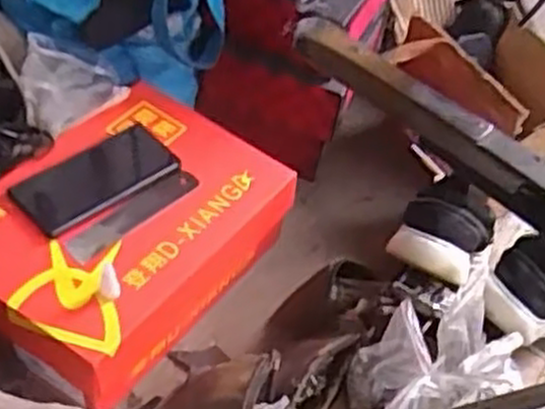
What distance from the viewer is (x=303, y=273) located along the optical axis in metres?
0.899

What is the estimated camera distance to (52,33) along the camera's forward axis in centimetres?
87.7

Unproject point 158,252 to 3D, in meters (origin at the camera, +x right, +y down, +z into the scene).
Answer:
(-0.106, 0.046, 0.760)

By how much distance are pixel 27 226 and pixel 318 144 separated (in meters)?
0.345

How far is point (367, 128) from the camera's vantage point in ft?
3.454

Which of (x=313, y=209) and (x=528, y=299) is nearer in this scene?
(x=528, y=299)

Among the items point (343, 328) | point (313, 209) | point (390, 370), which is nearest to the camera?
point (390, 370)

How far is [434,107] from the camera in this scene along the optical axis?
0.461 meters

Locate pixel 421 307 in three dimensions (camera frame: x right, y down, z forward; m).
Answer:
(0.142, 0.097, 0.744)

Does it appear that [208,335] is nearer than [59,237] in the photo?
No

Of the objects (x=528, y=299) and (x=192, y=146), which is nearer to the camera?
(x=528, y=299)

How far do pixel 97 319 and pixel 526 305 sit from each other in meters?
0.398

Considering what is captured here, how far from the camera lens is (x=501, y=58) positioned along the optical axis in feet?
3.046

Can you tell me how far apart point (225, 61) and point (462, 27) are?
11.48 inches

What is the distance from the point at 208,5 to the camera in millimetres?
861

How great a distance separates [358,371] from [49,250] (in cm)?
30.3

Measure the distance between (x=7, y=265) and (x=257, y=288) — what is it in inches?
10.50

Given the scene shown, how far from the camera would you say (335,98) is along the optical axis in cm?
89.5

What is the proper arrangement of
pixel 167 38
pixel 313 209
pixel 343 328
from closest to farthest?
1. pixel 343 328
2. pixel 167 38
3. pixel 313 209

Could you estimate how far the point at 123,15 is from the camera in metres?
0.868

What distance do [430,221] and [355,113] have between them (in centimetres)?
32.7

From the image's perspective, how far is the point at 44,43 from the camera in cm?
86.6

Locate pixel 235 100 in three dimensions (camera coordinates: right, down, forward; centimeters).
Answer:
(-4.0, -11.5, 93.9)
